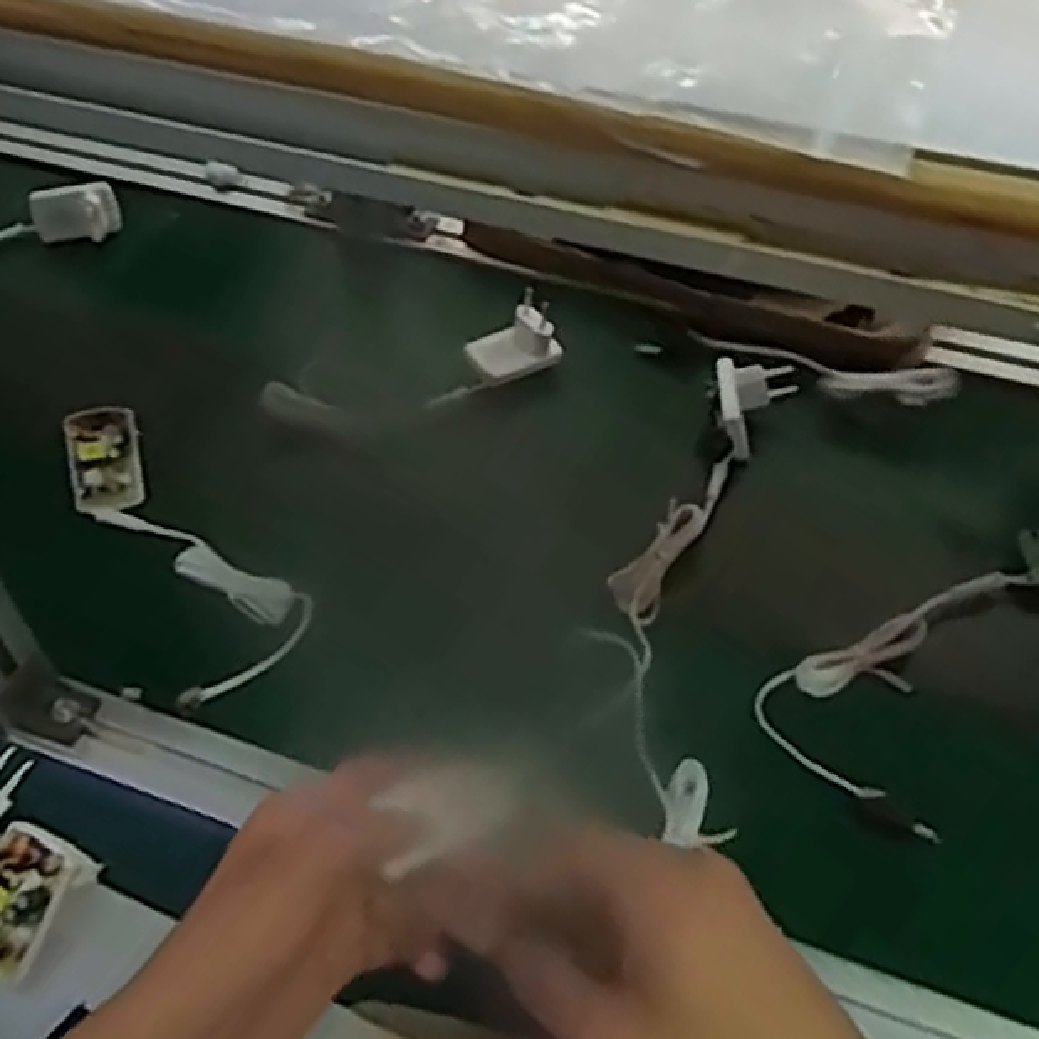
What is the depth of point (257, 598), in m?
0.628
